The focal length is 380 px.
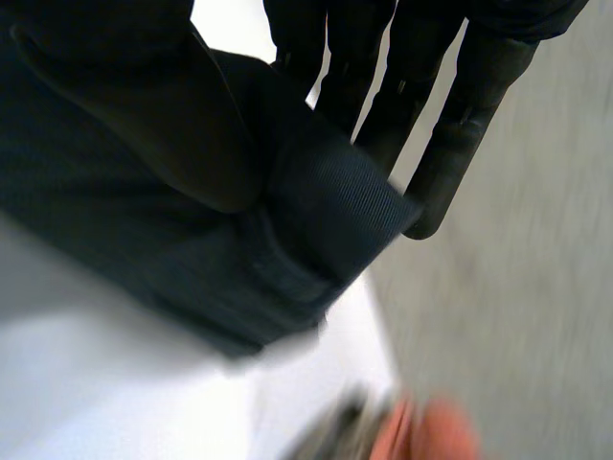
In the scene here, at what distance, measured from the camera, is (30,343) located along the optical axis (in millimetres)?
180

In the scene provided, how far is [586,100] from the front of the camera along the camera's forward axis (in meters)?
0.518

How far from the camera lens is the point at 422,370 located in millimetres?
623

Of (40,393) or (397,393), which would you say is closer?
(40,393)

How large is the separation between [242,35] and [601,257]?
571 mm

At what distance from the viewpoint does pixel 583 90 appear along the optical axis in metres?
0.519

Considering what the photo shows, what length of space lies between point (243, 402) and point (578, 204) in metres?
0.519

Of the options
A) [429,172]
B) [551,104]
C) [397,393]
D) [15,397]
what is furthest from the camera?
[397,393]

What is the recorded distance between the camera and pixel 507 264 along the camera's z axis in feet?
1.856

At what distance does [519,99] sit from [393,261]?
310mm

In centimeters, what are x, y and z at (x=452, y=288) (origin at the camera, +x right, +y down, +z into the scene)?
(23.8, 9.9, 59.9)

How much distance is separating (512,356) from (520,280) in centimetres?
11.8

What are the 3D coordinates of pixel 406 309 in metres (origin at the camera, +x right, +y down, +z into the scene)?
(0.173, 0.138, 0.631)

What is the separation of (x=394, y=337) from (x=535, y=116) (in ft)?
1.332

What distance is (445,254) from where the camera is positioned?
0.602 metres

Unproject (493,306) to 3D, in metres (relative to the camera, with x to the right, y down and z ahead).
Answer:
(0.292, 0.122, 0.575)

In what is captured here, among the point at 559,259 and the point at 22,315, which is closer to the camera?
the point at 22,315

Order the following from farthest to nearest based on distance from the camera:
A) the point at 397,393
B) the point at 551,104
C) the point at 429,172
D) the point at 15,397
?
the point at 397,393, the point at 551,104, the point at 15,397, the point at 429,172

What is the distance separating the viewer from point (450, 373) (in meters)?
0.605

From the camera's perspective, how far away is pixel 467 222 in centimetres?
58.7

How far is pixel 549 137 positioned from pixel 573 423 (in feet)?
1.350

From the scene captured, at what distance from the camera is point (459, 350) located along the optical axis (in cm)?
59.8
